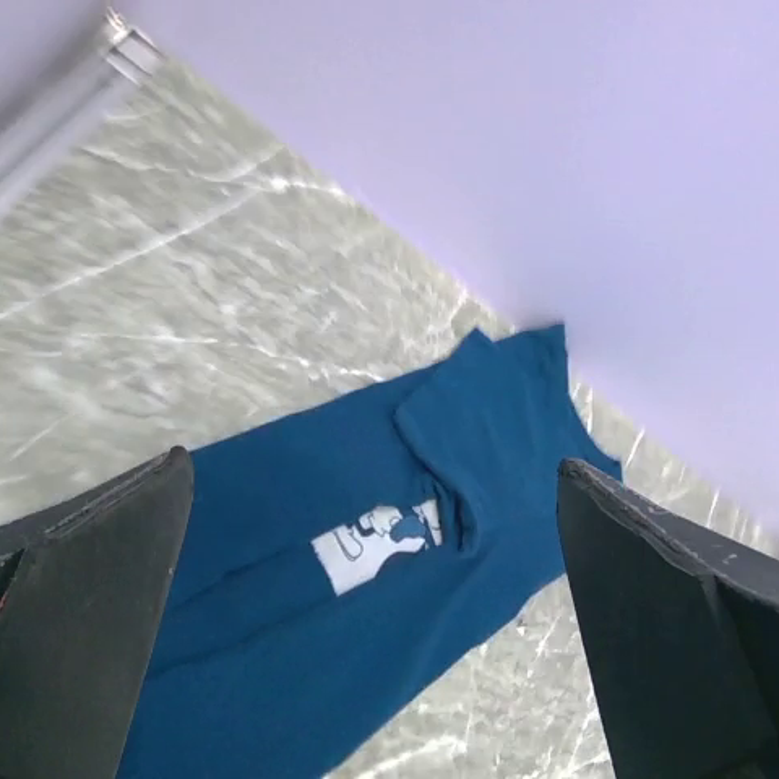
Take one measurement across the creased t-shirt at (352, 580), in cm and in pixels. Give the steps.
Real size ≈ 22.5 cm
Edges: (283, 419), (405, 702)
Size in the image = √((405 - 283)² + (702 - 419)²) = 308 px
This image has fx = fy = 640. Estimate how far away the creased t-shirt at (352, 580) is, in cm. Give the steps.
Distance from the camera = focal length · real size / size in the image = 640 · 22.5 / 308 = 46.8 cm
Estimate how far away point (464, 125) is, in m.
0.51
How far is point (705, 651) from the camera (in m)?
0.08
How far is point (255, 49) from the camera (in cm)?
51.2
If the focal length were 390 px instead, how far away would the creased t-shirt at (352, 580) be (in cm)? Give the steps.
Distance from the camera = focal length · real size / size in the image = 390 · 22.5 / 308 = 28.5 cm
